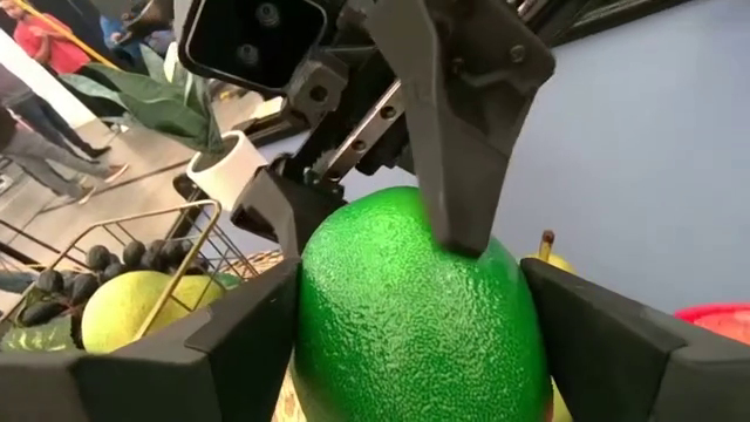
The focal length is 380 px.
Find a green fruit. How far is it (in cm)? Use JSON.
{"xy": [420, 349], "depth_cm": 7.7}
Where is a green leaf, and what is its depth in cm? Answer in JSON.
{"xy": [45, 338], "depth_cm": 26.3}
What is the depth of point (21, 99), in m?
3.824
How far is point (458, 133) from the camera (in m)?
0.098
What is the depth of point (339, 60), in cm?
15.1
